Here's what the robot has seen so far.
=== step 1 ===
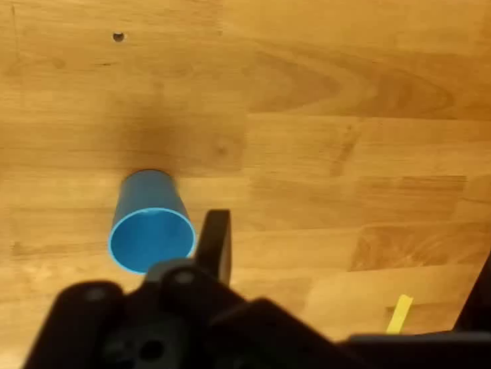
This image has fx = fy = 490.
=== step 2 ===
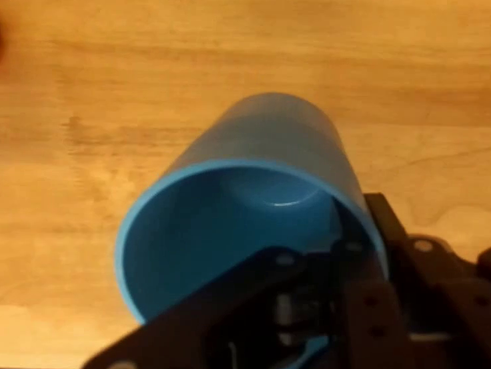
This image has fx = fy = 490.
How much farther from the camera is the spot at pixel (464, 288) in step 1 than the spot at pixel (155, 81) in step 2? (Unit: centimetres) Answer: 45.0cm.
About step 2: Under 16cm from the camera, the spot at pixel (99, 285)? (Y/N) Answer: N.
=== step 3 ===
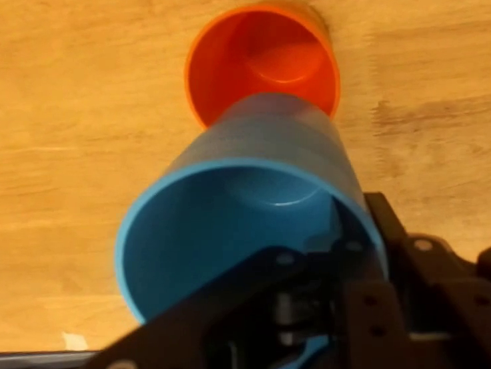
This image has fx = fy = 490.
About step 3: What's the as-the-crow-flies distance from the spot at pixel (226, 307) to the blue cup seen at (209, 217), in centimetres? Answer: 10.2cm.
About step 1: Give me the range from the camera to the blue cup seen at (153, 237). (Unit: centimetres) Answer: 50.7cm.
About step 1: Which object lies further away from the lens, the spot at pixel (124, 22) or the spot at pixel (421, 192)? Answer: The spot at pixel (421, 192).
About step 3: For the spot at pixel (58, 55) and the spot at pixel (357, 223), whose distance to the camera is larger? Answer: The spot at pixel (58, 55).
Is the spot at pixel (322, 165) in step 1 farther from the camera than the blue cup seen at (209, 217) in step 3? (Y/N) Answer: Y.
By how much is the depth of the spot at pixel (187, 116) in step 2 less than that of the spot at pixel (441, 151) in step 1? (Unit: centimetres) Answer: 28.6cm.
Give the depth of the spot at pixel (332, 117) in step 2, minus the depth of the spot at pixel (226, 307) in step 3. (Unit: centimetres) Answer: 17.1cm.
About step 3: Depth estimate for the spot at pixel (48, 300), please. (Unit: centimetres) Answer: 49.0cm.
